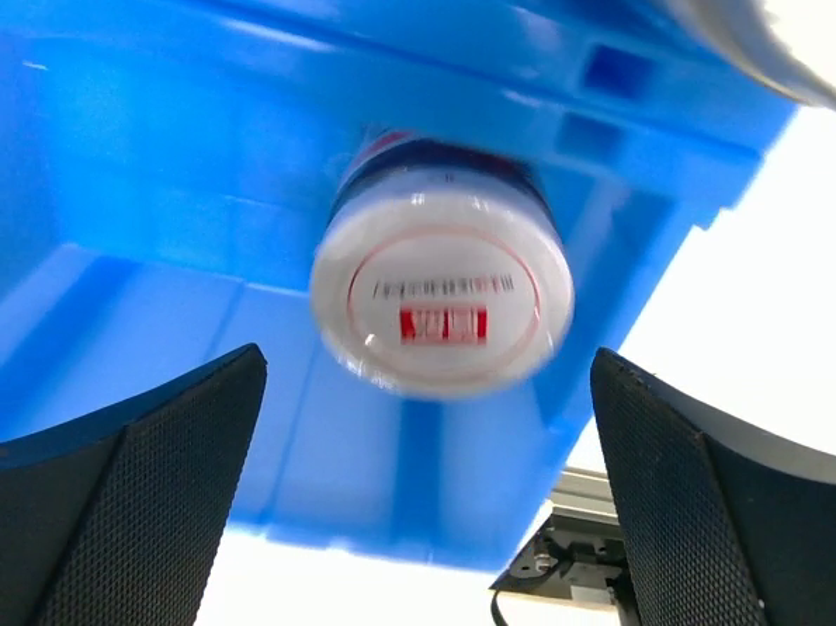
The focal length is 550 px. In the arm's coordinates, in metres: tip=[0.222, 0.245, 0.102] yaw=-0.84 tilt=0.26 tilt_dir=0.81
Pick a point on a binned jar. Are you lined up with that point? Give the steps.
Binned jar: at (443, 298)
Going straight down, the gripper lands at: (426, 358)
Gap right in the picture: about 0.005 m
Gap up in the picture: about 0.026 m
Picture right, in the arm's axes = (cos(yaw), sin(yaw)) = (cos(-0.84), sin(-0.84)) = (0.667, -0.745)
Picture up, in the arm's axes = (-sin(yaw), cos(yaw)) = (0.745, 0.667)
Move = gap right * picture right + gap up * picture up = 0.005 * (0.667, -0.745) + 0.026 * (0.745, 0.667) = (0.023, 0.014) m
Goal = tip + move = (0.222, 0.245) + (0.023, 0.014) = (0.245, 0.259) m
Distance to move = sqrt(0.023^2 + 0.014^2) = 0.027 m
Lined up (within 0.02 m)? 0.027 >= 0.02, so no
